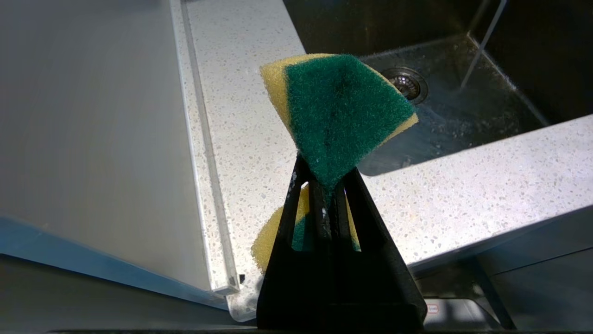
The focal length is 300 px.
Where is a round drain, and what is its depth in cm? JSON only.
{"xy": [404, 78], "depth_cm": 70.8}
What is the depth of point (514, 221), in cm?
30.7
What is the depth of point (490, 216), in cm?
31.0
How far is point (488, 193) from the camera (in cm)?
32.2
